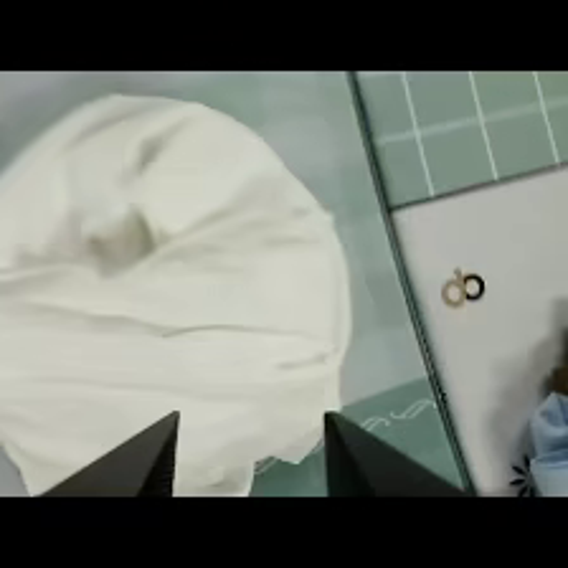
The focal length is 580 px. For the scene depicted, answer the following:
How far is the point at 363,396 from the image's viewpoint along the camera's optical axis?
1.350 feet

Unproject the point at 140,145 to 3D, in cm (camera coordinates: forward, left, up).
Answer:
(36.8, 6.7, 10.8)

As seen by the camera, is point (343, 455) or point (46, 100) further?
point (46, 100)

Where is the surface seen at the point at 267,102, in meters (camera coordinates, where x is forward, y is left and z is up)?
(0.413, -0.015, 0.151)

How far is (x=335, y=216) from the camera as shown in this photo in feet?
1.346

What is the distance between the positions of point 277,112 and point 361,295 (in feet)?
0.469

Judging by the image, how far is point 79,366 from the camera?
355mm

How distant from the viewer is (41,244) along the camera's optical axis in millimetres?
354

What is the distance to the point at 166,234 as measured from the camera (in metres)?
0.366

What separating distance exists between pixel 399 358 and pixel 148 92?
0.252 m

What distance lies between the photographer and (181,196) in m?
0.369

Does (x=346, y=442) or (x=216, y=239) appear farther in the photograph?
(x=216, y=239)

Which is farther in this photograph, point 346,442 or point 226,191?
point 226,191

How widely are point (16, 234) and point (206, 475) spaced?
191mm

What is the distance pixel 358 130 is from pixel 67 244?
0.721ft

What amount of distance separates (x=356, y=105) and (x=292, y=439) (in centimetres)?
24.0

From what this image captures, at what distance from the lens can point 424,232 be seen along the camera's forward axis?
0.423 metres

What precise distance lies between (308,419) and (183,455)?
8.6 cm

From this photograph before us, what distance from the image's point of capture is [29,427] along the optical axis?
0.352 meters

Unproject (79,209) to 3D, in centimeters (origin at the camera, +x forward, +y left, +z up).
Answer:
(35.9, 10.3, 6.6)

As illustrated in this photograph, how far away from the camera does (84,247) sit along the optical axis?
361 millimetres
